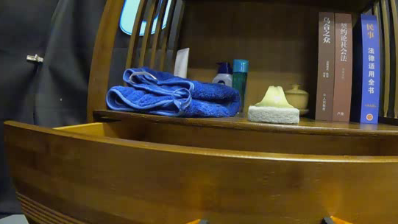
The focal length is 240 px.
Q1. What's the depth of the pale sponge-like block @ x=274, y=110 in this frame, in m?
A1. Roughly 0.297 metres.

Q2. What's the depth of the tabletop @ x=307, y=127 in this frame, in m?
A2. Roughly 0.269 metres.

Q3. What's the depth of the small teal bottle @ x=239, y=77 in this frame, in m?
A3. Roughly 0.550 metres.

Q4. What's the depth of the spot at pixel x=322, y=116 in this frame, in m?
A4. Roughly 0.432 metres.

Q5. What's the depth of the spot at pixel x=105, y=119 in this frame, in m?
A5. Roughly 0.358 metres.

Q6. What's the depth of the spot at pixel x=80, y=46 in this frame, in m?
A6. Roughly 1.079 metres.

